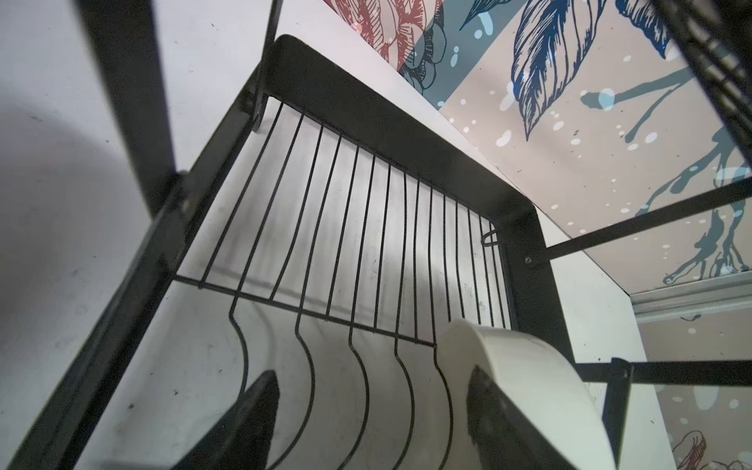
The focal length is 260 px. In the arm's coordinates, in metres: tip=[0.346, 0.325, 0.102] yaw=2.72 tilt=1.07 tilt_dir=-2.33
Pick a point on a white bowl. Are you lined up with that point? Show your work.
White bowl: pixel (529, 387)
Going straight down, the gripper lands at: (295, 384)
Offset right in the picture ≈ 0.074 m
Offset up in the picture ≈ -0.001 m
Picture right, in the arm's axes = (cos(yaw), sin(yaw)) = (cos(2.72), sin(2.72)) = (-0.912, 0.409)
Picture up, in the arm's axes = (-sin(yaw), cos(yaw)) = (-0.409, -0.912)
Move = offset right × picture right + offset up × picture up = 0.074 × (-0.912, 0.409) + (-0.001) × (-0.409, -0.912) = (-0.067, 0.031) m
Target = tip + move = (0.346, 0.325) + (-0.067, 0.031) = (0.279, 0.356) m
Length of the move = √((-0.067)² + 0.031²) = 0.074 m
Lined up (within 0.02 m)? 0.074 ≥ 0.02, so no
